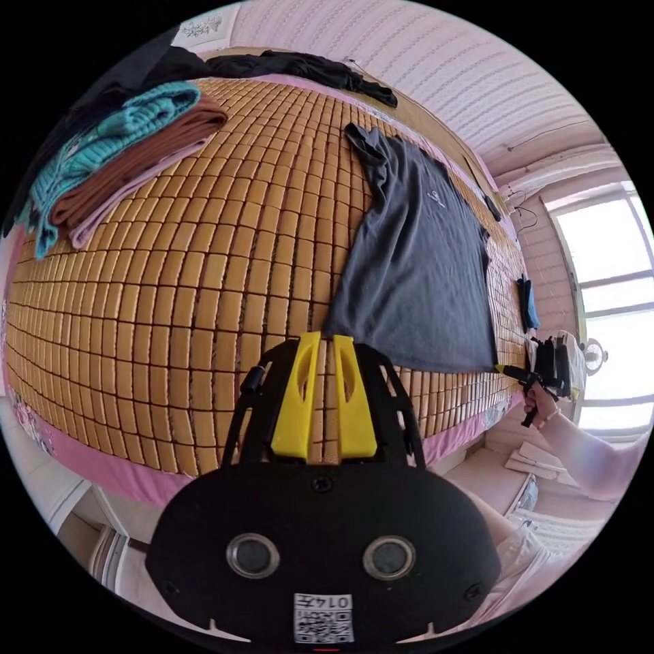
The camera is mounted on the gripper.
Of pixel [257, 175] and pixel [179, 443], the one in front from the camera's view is pixel [179, 443].
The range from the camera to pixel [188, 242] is 17 centimetres.
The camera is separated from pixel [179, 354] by 16 centimetres.
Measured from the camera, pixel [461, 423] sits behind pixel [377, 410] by 28 centimetres.
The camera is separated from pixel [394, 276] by 28 centimetres.
